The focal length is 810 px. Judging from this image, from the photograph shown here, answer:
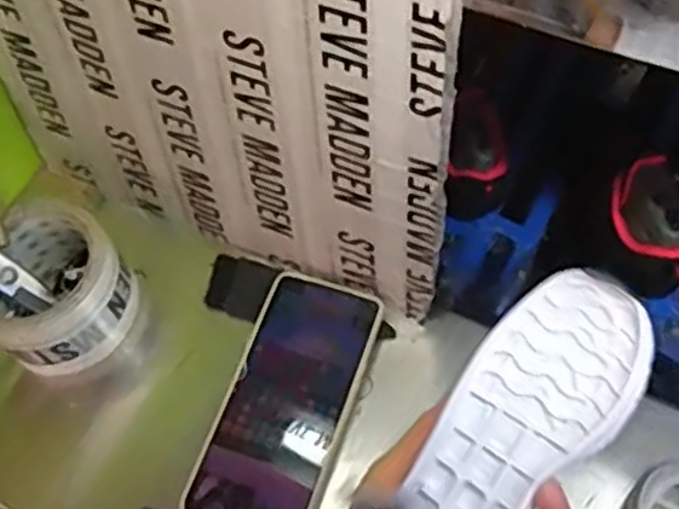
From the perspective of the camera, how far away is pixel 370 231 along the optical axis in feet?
1.66

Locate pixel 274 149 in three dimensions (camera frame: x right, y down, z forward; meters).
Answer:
(-0.039, -0.064, 0.486)

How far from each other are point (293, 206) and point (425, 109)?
0.16 metres

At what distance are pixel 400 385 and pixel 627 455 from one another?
5.88 inches

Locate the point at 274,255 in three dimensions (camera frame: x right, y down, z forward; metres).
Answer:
(-0.047, 0.000, 0.595)

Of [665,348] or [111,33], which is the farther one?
[665,348]

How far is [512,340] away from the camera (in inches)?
15.86

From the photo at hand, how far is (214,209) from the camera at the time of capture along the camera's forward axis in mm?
587

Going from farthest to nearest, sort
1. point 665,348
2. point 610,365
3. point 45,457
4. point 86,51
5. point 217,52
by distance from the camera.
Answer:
point 45,457, point 665,348, point 86,51, point 217,52, point 610,365

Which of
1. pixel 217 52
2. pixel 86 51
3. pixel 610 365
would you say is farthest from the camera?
pixel 86 51

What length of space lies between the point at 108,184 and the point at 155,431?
13.47 inches

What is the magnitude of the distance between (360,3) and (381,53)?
1.13 inches

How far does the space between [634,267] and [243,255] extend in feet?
0.96

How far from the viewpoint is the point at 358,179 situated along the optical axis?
46.6cm

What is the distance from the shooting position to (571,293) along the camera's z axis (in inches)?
15.38

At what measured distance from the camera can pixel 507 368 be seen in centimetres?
40.1

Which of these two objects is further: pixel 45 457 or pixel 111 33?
pixel 45 457

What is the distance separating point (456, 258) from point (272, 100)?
232 millimetres

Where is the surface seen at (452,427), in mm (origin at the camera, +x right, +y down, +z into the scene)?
(55, 83, 403)

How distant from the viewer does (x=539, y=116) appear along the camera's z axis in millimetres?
696

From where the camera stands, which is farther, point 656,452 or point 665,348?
point 665,348

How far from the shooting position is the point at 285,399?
537 mm

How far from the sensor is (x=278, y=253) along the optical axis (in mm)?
592
